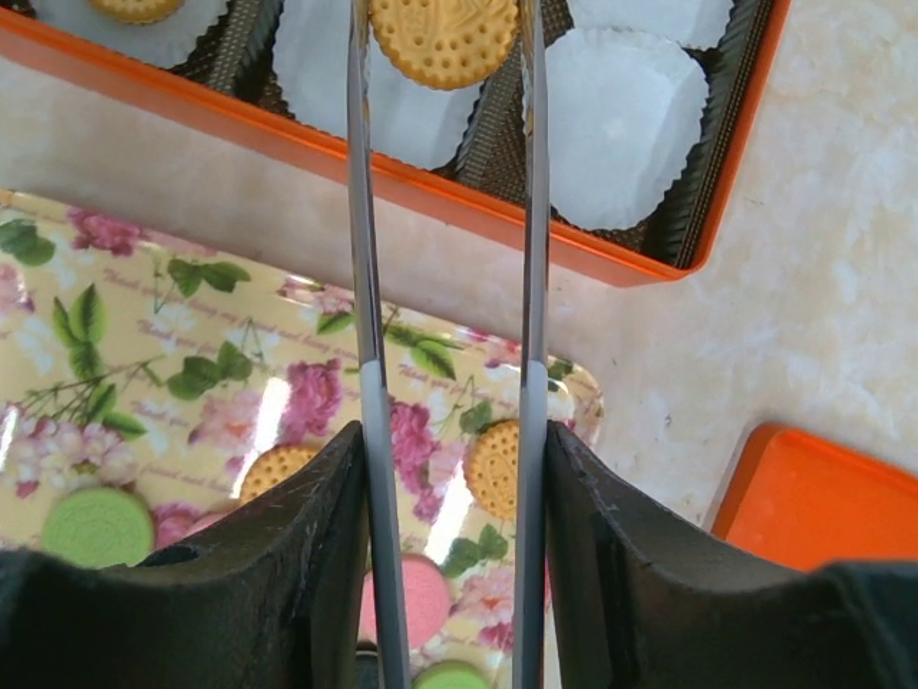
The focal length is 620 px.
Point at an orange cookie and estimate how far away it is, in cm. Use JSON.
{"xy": [445, 42], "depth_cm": 14.6}
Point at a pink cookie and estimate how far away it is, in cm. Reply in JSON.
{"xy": [429, 599], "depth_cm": 29.6}
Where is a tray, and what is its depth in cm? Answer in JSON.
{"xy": [136, 358], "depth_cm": 27.2}
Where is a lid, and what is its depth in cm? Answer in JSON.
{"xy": [821, 505], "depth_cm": 35.0}
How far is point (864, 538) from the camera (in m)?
0.357
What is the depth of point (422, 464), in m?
0.299
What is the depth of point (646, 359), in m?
0.327
